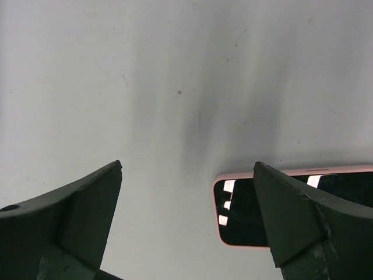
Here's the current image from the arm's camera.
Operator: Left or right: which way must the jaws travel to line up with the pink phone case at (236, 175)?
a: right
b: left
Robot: a
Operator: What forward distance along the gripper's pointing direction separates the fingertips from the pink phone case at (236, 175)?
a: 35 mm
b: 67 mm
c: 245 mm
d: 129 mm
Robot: a
